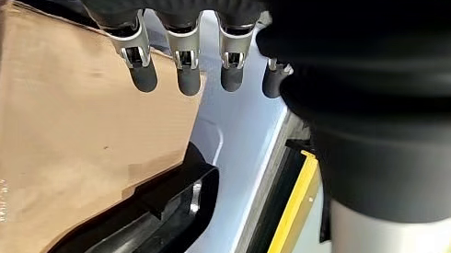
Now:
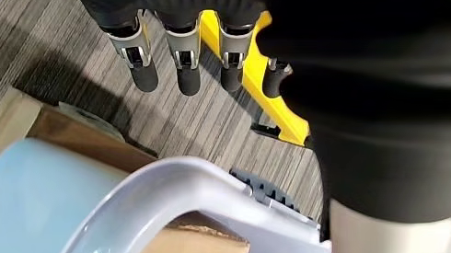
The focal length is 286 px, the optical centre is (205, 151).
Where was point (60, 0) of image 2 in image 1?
out of view
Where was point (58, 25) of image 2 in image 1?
out of view
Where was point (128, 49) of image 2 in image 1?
on the gripper
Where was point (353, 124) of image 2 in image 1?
on the gripper
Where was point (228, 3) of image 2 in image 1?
on the gripper
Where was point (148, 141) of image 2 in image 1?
out of view
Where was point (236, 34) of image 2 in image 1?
on the gripper
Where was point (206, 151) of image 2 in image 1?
hidden
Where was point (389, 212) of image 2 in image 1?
on the gripper
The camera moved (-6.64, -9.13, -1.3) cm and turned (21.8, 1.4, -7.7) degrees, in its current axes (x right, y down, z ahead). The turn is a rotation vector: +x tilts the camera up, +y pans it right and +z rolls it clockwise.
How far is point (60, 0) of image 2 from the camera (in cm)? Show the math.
In image 1: out of view, so can't triangulate
Depth by eye ≈ 53.3 cm
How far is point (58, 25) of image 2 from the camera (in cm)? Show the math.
In image 1: out of view, so can't triangulate
Depth by eye ≈ 54.1 cm
